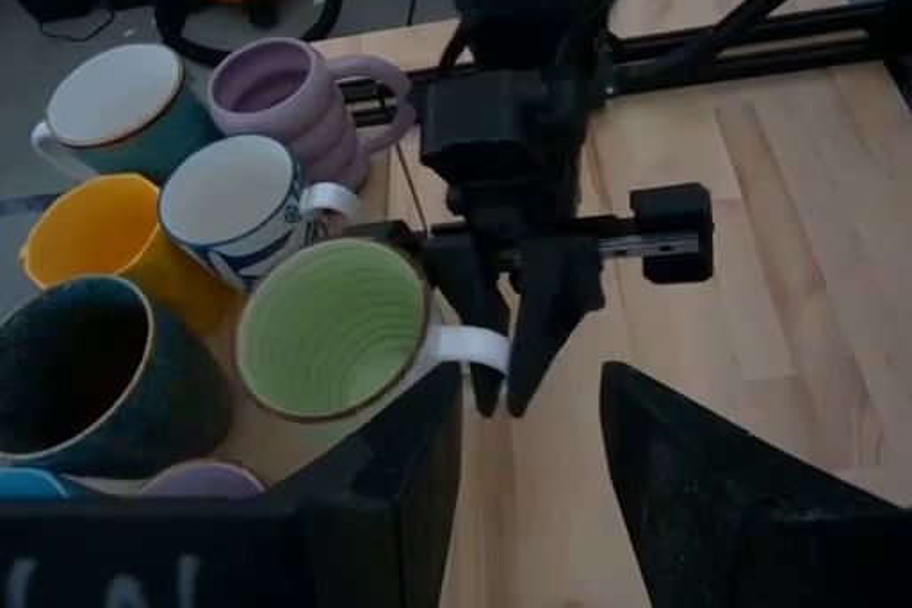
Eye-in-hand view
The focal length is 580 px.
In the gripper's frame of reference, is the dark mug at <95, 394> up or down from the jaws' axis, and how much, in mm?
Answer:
The up/down move of the end effector in its own frame that lines it up with the dark mug at <95, 394> is 118 millimetres down.
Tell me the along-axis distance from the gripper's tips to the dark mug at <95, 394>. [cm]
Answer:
The dark mug at <95, 394>: 20.1 centimetres.
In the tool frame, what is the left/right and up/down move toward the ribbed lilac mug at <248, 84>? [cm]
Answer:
It's 17.9 centimetres left and 5.5 centimetres up in the gripper's frame.
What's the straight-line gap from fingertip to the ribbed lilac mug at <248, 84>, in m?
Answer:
0.379 metres from the fingertips.
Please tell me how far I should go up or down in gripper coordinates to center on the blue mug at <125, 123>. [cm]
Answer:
The up/down offset of the blue mug at <125, 123> from the tool axis, in the gripper's frame, is 3.3 centimetres up.
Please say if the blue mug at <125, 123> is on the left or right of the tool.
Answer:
Left, that's it.
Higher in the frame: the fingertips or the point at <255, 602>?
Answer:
In the frame, the fingertips appear higher than the point at <255, 602>.
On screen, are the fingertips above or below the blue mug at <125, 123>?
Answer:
In the shot, the fingertips are below the blue mug at <125, 123>.
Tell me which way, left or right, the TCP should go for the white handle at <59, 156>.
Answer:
For the white handle at <59, 156>, it's left.
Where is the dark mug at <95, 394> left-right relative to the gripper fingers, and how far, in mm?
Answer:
Maybe 244 millimetres left.
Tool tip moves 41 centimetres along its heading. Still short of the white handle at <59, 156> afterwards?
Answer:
no
